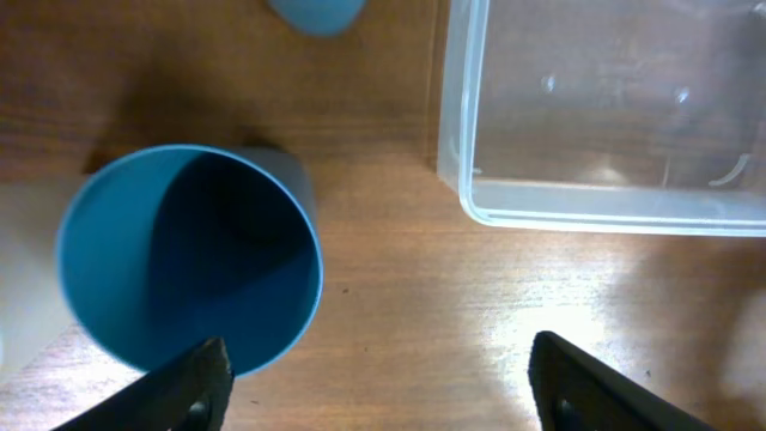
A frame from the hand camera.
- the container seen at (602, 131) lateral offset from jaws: Right 182 mm
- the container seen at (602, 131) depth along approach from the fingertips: 250 mm
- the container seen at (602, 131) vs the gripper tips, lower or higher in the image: Higher
